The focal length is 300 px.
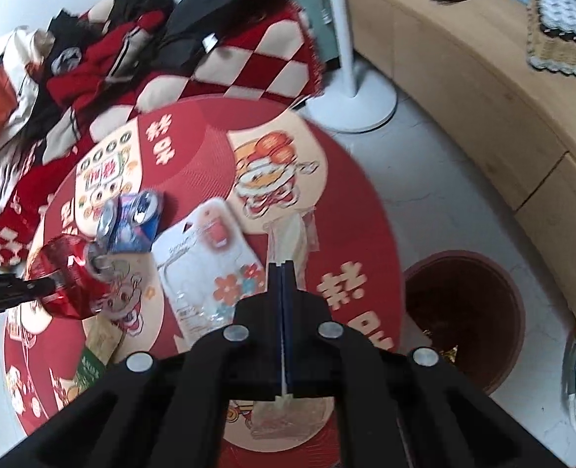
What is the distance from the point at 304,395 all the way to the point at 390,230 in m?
0.249

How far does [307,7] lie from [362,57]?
0.350 meters

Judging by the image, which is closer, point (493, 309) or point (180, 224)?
point (180, 224)

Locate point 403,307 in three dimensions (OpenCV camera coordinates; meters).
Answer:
(0.109, 0.071, 0.268)

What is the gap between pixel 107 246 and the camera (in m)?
0.358

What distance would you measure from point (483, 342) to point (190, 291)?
52.2 centimetres

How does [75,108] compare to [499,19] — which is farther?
[75,108]

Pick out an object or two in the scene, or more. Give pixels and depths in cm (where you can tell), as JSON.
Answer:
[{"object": "clear wrapper", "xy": [288, 234]}, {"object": "brown bin", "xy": [469, 316], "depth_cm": 52.5}]

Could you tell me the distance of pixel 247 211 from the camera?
340mm

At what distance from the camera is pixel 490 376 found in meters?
0.373

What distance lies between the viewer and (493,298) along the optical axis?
44.6 cm

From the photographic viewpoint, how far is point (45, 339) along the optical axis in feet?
1.100

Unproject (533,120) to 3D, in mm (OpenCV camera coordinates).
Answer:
(379, -157, 325)

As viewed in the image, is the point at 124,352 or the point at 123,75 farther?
the point at 123,75

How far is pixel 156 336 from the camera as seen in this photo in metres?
0.308

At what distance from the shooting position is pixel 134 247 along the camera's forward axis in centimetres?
35.0

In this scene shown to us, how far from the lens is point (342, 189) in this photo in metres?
0.324

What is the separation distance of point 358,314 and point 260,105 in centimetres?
30.1
